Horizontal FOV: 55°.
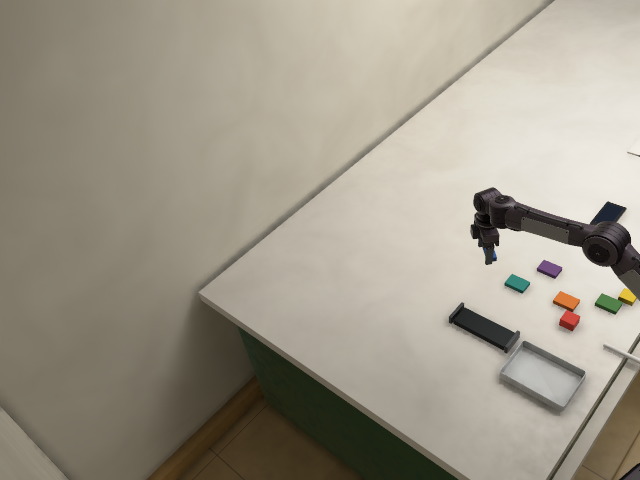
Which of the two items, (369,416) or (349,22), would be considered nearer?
(369,416)

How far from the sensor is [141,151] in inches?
81.40

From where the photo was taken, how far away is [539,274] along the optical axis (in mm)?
2302

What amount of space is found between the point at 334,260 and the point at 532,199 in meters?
0.888

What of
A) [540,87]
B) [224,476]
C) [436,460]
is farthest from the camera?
[540,87]

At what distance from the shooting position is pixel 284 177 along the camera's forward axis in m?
2.670

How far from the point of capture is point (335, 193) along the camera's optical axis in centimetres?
283.1

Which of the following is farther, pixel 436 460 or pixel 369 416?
pixel 369 416

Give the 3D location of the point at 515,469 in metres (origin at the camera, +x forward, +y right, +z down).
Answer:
(1.783, 0.570, 0.669)

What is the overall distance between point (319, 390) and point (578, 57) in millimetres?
2356

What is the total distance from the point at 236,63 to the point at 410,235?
3.218 feet

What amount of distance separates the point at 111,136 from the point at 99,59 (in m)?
0.246

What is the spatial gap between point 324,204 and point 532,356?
1.151 metres

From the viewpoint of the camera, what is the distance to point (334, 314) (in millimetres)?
2307

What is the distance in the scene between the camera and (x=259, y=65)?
2.312m

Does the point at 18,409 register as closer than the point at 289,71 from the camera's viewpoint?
Yes

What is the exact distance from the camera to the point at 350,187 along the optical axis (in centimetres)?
284.7

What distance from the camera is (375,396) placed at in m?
2.027

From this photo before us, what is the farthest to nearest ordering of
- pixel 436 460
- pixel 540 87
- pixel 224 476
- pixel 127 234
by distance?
pixel 540 87 → pixel 224 476 → pixel 127 234 → pixel 436 460

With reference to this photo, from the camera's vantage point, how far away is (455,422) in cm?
191.8

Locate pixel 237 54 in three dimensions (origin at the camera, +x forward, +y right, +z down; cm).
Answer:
(221.4, -29.8, -67.1)

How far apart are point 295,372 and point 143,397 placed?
0.647m

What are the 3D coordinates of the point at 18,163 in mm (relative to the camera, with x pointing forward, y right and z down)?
(1770, -872, -221)
